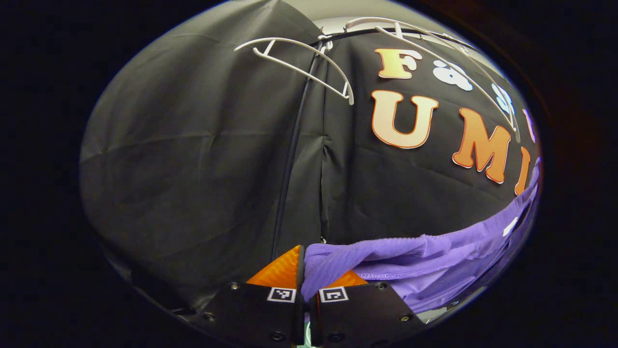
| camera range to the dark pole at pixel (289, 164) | 37.1 centimetres |
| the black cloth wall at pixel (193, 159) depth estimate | 33.6 centimetres |
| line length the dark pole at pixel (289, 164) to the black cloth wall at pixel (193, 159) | 27.4 centimetres |
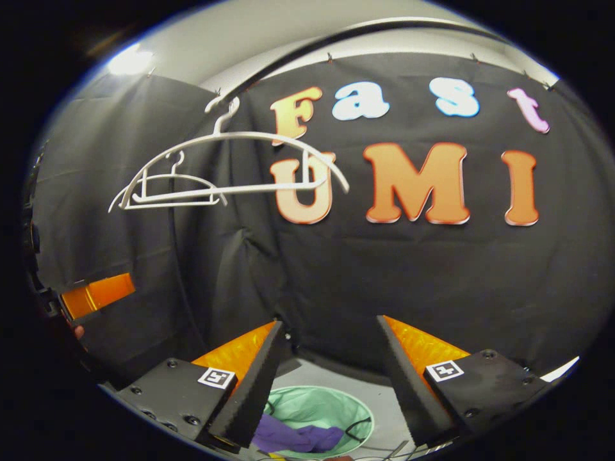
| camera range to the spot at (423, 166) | 62.4 centimetres |
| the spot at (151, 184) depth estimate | 74.1 centimetres |
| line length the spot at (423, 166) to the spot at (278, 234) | 76.0 centimetres |
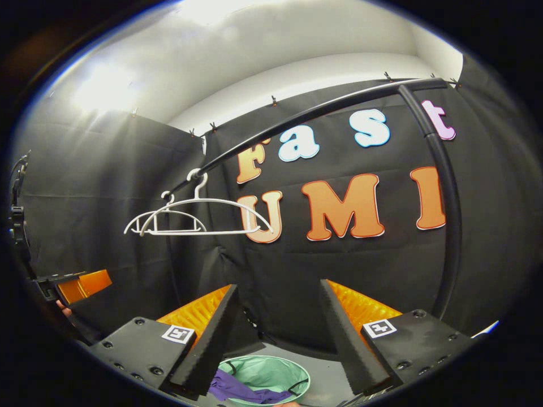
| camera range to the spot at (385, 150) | 72.6 centimetres |
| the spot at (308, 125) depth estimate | 101.4 centimetres |
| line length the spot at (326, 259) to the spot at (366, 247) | 21.7 centimetres |
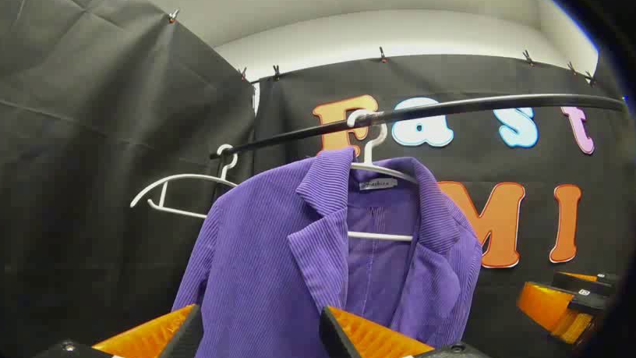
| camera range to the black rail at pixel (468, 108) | 29.1 centimetres |
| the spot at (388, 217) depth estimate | 31.1 centimetres |
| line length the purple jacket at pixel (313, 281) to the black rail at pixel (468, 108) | 32.4 centimetres |
